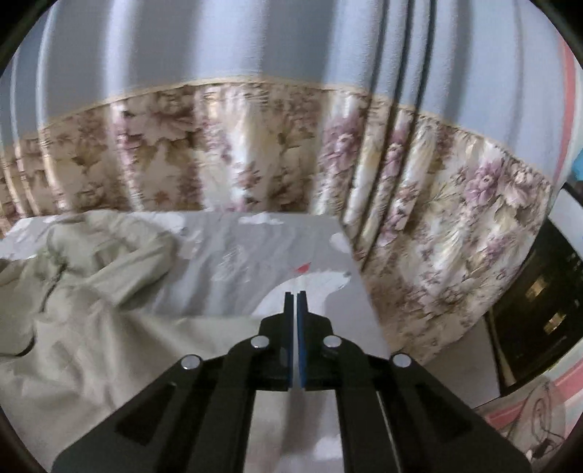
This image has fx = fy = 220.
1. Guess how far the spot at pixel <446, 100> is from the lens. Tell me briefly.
Roughly 12.0 inches.
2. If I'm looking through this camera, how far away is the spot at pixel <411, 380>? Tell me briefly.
Around 2.1 inches.
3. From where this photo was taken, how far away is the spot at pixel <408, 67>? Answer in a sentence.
It's about 10.7 inches away.
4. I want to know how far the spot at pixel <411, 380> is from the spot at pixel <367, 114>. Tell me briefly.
~15.4 inches
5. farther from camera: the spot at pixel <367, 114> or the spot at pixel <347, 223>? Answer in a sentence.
It would be the spot at pixel <347, 223>.
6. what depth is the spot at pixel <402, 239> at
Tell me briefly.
About 24.0 inches.
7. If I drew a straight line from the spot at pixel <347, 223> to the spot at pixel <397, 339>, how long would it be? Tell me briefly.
Straight line: 19.4 inches.
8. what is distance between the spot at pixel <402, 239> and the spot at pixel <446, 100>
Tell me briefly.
roughly 16.3 inches
